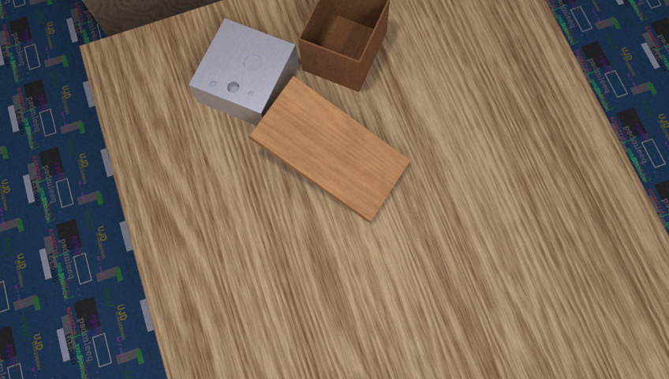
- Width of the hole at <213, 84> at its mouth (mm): 11
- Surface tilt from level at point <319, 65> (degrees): 90
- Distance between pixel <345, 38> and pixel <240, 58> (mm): 179
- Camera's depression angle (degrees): 73
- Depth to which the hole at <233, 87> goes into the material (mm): 15
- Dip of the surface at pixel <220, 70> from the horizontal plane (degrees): 0
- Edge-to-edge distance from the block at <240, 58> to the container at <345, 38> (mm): 10
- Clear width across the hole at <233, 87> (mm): 18
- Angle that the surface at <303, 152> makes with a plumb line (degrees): 74
